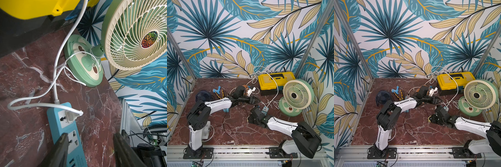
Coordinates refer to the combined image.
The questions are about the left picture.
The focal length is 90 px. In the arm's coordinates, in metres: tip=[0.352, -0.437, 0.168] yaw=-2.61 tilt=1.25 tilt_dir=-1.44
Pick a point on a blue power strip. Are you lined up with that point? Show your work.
Blue power strip: pixel (54, 130)
Spot straight below the gripper: (30, 142)
Error right in the image ≈ 0.035 m
Error up in the image ≈ 0.024 m
Image right, in the arm's axes = (cos(yaw), sin(yaw)) = (cos(-2.61), sin(-2.61)) = (-0.862, -0.507)
Image up, in the arm's axes = (-sin(yaw), cos(yaw)) = (0.507, -0.862)
Move = error right · image right + error up · image up = 0.035 · (-0.862, -0.507) + 0.024 · (0.507, -0.862) = (-0.018, -0.038) m
Target = tip + move = (0.352, -0.437) + (-0.018, -0.038) = (0.334, -0.475) m
Distance to move = √((-0.018)² + (-0.038)²) = 0.042 m
Lined up (within 0.02 m)? 0.042 ≥ 0.02, so no
